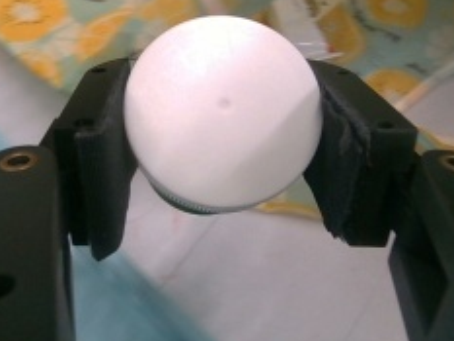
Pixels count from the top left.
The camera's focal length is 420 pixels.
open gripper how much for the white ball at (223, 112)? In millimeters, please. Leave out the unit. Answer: 38
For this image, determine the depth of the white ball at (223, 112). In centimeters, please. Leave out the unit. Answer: 7.7
